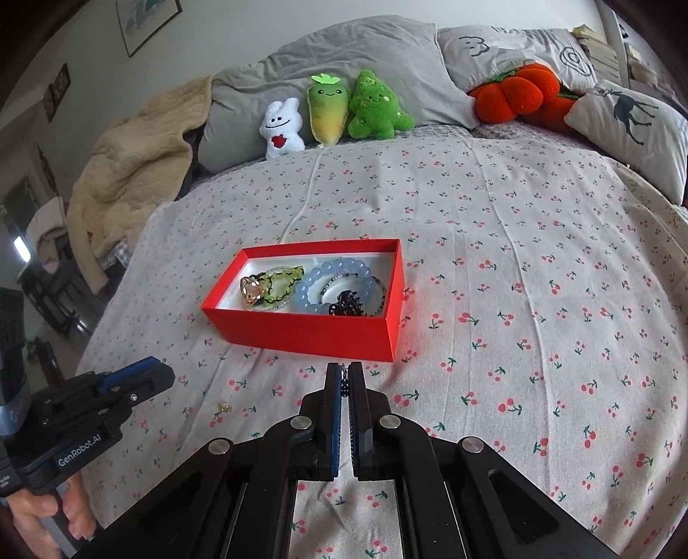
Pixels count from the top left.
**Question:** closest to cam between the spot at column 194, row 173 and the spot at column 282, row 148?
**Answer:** spot at column 282, row 148

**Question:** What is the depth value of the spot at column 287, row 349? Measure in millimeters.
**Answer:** 237

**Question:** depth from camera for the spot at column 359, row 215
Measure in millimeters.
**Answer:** 342

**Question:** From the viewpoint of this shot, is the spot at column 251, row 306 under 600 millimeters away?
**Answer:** Yes

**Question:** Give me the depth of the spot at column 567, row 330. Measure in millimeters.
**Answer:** 172

